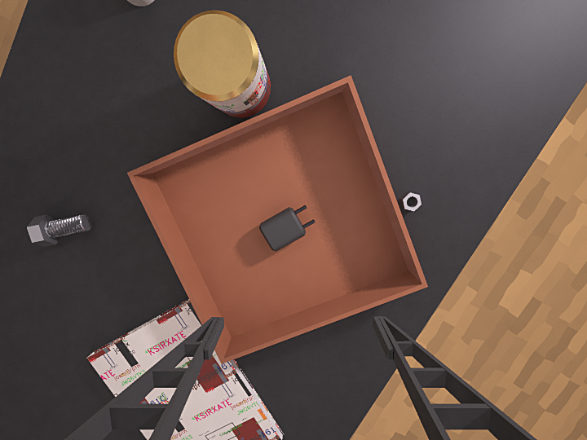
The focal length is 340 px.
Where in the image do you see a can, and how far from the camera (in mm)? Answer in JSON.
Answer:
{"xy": [222, 63], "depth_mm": 262}

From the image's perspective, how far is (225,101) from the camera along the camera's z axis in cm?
27.4

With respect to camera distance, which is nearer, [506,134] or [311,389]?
[506,134]

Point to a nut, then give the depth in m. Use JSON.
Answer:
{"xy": [414, 205], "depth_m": 0.395}

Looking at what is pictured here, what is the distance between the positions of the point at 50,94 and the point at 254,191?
0.830 ft

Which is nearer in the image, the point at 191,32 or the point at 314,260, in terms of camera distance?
the point at 191,32

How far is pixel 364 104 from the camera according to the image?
38.2cm

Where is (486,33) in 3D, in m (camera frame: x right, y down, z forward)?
(0.207, -0.201, 0.367)

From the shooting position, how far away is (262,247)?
410 mm

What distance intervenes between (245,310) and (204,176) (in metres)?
0.171

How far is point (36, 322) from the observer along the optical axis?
0.436m

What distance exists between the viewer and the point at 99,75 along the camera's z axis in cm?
38.1

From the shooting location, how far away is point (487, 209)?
401 mm

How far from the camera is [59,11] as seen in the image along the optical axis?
37.0cm

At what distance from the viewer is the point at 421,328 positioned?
1.408 ft

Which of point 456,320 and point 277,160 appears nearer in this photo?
point 277,160

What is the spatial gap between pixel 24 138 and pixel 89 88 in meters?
0.099

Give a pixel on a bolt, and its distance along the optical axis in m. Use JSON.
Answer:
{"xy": [55, 228], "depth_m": 0.388}

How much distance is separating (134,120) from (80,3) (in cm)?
13.1

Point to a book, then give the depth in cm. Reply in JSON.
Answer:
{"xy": [212, 394], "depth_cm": 43.4}

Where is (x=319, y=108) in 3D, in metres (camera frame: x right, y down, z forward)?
(0.029, -0.124, 0.381)

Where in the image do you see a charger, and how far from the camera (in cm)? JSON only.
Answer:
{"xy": [284, 228], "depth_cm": 38.2}

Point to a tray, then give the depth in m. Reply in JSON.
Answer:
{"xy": [266, 179], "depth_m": 0.396}
